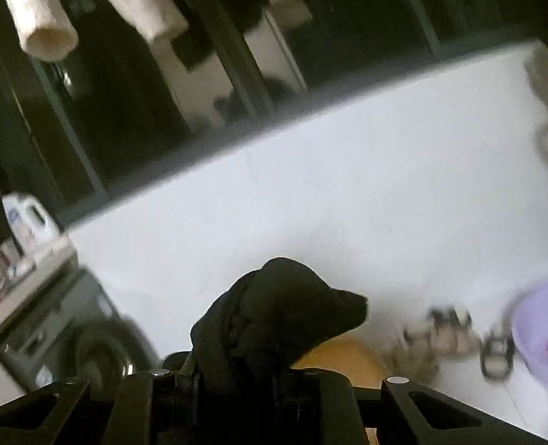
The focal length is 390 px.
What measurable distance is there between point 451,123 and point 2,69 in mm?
1810

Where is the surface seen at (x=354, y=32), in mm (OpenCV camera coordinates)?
(302, -689, 1295)

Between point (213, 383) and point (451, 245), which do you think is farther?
point (451, 245)

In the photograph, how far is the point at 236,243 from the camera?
1.440 metres

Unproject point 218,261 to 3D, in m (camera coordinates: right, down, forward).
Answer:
(-0.207, 0.146, 1.467)

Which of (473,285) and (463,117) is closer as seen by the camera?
(463,117)

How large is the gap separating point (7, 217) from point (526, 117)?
2.134 meters

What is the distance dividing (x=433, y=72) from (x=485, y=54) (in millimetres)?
229

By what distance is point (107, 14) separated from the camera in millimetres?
1282

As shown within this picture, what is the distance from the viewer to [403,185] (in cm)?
134.8

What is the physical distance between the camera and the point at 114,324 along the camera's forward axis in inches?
55.93

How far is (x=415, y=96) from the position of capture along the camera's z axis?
1.245m

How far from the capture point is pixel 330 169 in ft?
4.400

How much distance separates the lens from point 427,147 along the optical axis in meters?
1.299

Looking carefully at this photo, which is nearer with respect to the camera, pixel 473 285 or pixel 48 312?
pixel 48 312

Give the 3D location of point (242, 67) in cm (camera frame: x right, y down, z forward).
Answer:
(-10.2, -56.3, 135.6)

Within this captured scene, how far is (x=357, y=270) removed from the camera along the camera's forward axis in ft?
4.777

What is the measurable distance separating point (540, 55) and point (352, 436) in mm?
1628

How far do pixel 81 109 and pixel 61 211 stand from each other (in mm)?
455

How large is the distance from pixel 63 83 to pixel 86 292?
0.864 meters

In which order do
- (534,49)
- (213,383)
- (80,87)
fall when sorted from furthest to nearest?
(80,87), (534,49), (213,383)

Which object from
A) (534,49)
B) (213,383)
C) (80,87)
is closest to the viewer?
(213,383)

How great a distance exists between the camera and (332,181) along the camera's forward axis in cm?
135.6
